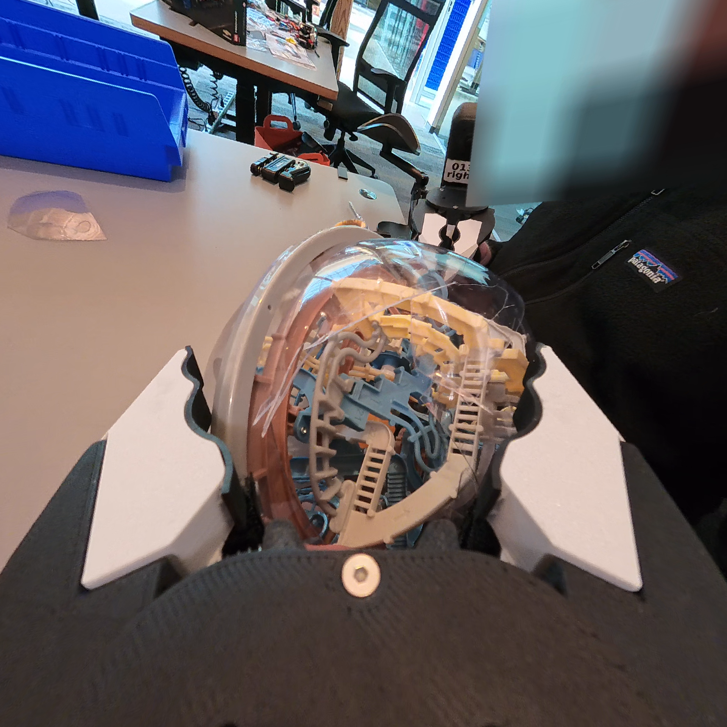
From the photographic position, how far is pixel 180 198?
41.6cm

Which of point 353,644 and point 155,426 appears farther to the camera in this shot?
point 155,426

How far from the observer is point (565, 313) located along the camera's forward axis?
0.29 m

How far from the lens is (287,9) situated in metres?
2.36

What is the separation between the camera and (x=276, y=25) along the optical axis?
1677mm

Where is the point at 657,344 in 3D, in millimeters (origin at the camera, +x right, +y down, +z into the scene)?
(219, -14, 227)

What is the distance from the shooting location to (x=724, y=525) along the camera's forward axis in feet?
0.78

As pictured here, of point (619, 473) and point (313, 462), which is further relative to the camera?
point (313, 462)

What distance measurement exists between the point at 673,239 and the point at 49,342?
0.51m

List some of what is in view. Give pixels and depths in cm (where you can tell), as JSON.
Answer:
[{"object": "grey desk", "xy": [98, 306], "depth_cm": 28.7}, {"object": "clear plastic maze sphere", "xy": [377, 393]}]

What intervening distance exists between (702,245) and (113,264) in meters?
0.52

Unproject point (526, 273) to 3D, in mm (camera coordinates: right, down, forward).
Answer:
(182, -101, 340)

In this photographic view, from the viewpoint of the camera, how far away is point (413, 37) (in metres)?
1.79

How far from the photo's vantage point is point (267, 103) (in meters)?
2.16

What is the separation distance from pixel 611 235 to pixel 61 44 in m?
0.74

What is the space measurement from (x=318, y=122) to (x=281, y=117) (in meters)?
1.26

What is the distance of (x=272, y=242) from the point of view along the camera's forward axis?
0.42m

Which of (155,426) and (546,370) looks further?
(546,370)
